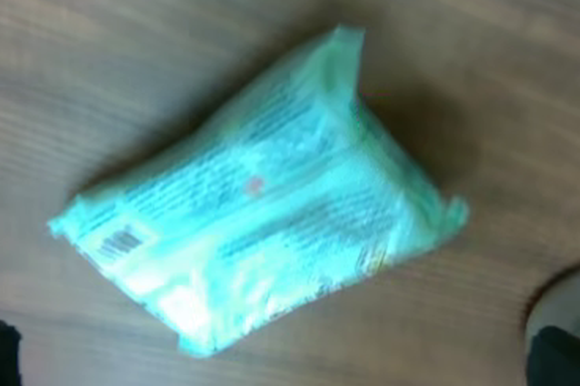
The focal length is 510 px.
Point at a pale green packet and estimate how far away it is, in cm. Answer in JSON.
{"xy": [284, 204], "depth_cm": 15.0}
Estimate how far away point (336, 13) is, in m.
0.151
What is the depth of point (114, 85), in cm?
16.7
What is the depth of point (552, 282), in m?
0.198
